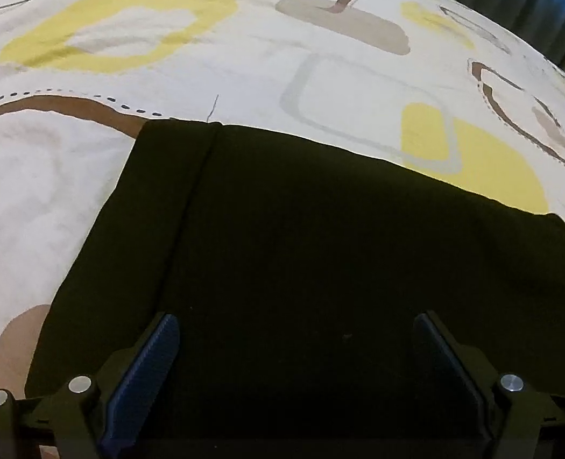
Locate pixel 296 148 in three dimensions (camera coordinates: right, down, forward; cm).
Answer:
(0.7, -4.2, 16.8)

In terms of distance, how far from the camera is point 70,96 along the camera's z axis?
0.196 meters

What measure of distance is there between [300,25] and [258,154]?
0.286 m

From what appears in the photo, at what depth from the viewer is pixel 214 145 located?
6.22 inches

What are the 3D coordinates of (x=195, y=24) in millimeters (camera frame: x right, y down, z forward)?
(-96, -220, 299)

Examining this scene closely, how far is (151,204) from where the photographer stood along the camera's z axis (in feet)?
0.450

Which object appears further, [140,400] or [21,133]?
[21,133]

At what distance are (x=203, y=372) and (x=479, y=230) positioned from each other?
16.2 centimetres

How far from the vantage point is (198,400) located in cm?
10.0

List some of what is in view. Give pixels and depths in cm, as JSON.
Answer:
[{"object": "patterned bedspread", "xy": [122, 28], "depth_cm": 27.0}, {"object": "black pants", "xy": [321, 254], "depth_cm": 14.2}]

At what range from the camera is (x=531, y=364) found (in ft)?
0.430

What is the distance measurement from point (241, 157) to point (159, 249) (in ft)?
0.198

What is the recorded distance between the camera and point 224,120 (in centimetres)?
21.5

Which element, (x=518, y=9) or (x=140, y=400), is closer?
(x=140, y=400)

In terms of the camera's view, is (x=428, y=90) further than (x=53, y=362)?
Yes

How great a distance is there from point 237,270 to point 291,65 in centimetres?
22.7

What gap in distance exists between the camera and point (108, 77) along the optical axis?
0.218m

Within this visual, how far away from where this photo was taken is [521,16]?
6.086 ft
